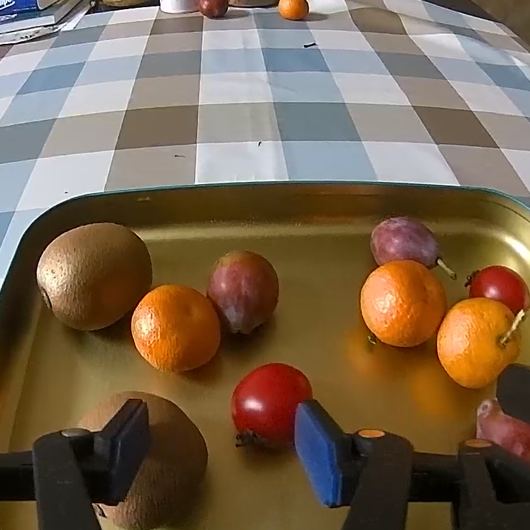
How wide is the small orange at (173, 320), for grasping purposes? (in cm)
around 4.0 centimeters
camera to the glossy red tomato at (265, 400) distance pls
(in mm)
around 193 millimeters
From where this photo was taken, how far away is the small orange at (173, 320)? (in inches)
around 8.3 inches
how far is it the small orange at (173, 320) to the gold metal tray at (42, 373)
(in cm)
around 7.7 centimeters
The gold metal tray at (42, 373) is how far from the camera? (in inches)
around 9.1 inches
